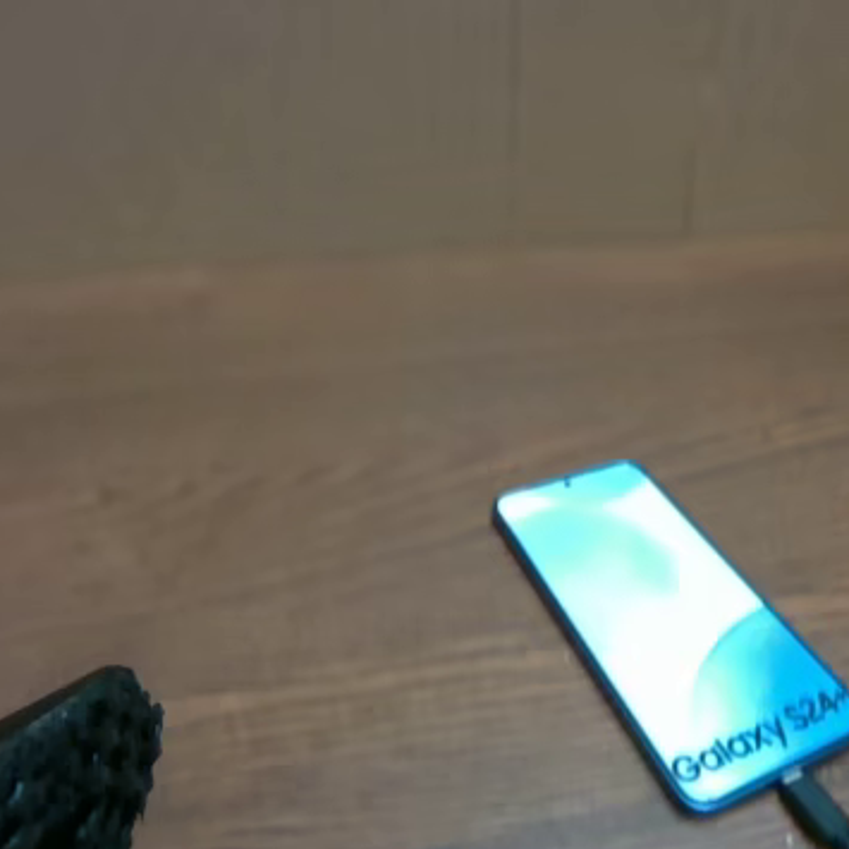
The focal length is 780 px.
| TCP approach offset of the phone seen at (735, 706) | 12.3 cm |
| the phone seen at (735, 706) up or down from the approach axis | down |
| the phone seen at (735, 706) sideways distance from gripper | right by 7.0 cm |
